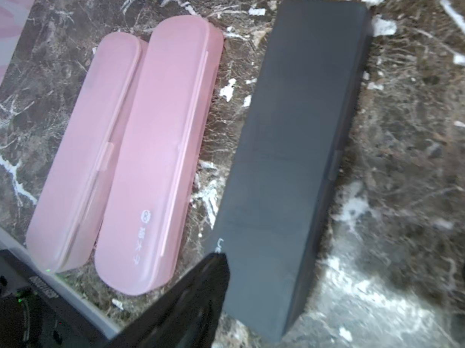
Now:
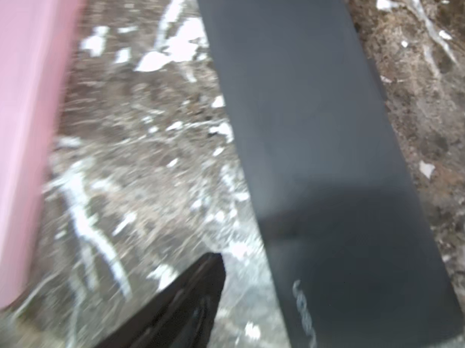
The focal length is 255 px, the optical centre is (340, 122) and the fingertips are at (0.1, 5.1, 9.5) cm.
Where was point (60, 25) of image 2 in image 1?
[206, 79]
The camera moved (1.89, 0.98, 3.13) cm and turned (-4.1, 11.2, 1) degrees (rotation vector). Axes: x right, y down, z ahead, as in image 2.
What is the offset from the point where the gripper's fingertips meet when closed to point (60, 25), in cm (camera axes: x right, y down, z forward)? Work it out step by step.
Same point in image 1: (206, 79)
Lens distortion: small
Without the rotation = (206, 79) rotated by (4.1, -11.2, -1) degrees = (130, 56)
Disparity in x = 130 - 60 = 70 px
Pixels from centre = 130 - 340 = -210 px
Depth = (focal length * move right - pixels from centre * move ahead) / disparity = (255 * 1.89 - (-210) * 3.13) / 70 = (481.95 - (-657.3)) / 70 = 1139.25 / 70 = 16.3 cm
Right of the camera ~ -18.0 cm
Down from the camera ~ -5.8 cm
Offset = (right, down, depth) - fingertips = (-18.0, -5.8, 16.3) - (0.1, 5.1, 9.5) = (-18.1, -10.9, 6.8) cm
Between the fingers? no
